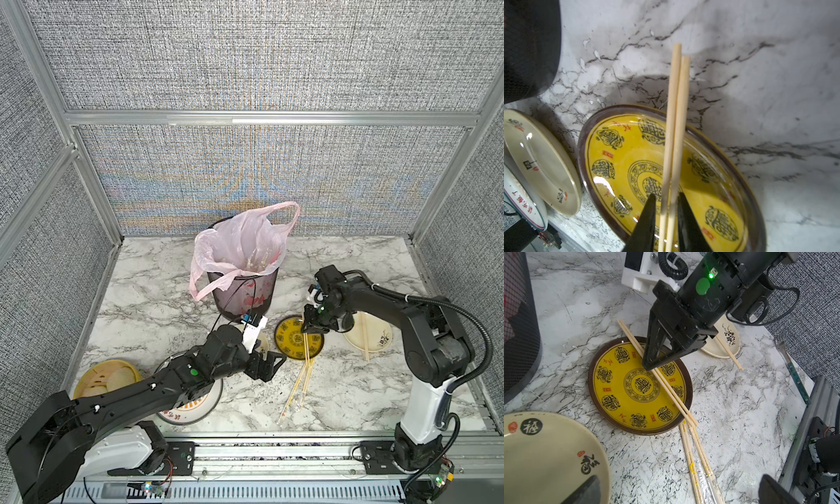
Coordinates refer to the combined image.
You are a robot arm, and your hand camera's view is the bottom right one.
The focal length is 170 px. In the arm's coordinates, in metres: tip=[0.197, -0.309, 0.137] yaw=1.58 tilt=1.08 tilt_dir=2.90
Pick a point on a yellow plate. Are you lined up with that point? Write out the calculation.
Yellow plate: at (628, 393)
Going straight down, the gripper lands at: (628, 490)
Offset right in the image ≈ -0.018 m
Offset up in the image ≈ 0.108 m
Image right, in the arm's axes = (cos(yaw), sin(yaw)) = (cos(1.58), sin(1.58)) = (-0.009, 1.000)
Image up, in the arm's axes = (-sin(yaw), cos(yaw)) = (-1.000, -0.009)
Move = offset right * image right + offset up * image up = -0.018 * (-0.009, 1.000) + 0.108 * (-1.000, -0.009) = (-0.108, -0.019) m
Goal = tip + move = (0.197, -0.309) + (-0.108, -0.019) = (0.089, -0.328) m
Distance to move = sqrt((-0.108)^2 + (-0.019)^2) = 0.110 m
Lined up (within 0.02 m)? 0.110 >= 0.02, so no
